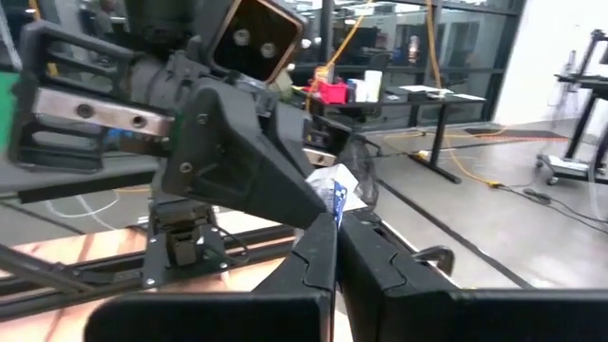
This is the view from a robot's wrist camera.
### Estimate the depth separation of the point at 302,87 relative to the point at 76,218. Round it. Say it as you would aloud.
Sixty-eight centimetres

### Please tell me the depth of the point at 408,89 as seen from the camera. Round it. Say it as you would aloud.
Two hundred seventy-seven centimetres

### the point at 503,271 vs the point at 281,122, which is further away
The point at 503,271

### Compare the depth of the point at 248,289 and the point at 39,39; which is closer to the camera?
The point at 39,39

